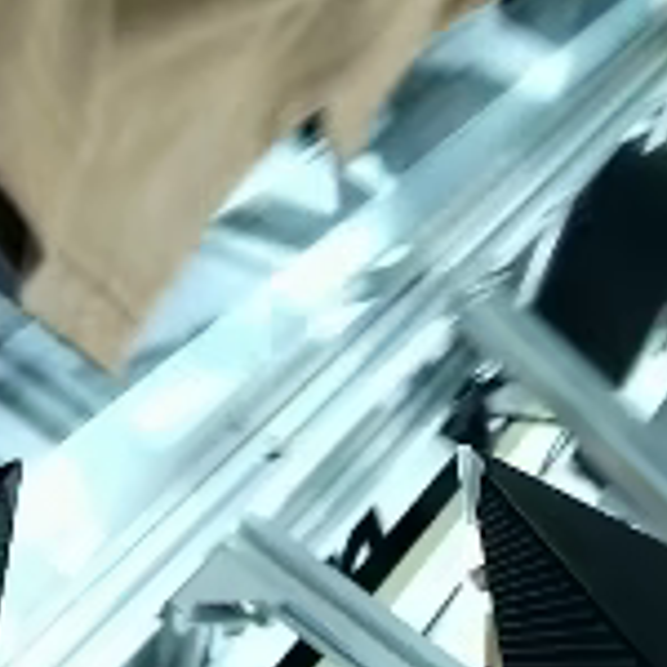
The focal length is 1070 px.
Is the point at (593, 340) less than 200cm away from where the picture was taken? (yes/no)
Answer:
yes
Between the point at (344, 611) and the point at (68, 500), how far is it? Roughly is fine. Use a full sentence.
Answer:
The 3D distance between the point at (68, 500) and the point at (344, 611) comes to 13cm.
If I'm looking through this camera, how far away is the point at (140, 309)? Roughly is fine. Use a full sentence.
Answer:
In this image, the depth of the point at (140, 309) is roughly 28cm.
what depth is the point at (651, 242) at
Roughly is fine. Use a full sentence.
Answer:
The estimated depth of the point at (651, 242) from the camera is 61cm.
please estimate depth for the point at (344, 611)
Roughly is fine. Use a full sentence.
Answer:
Looking through the camera, the point at (344, 611) is about 38cm away.
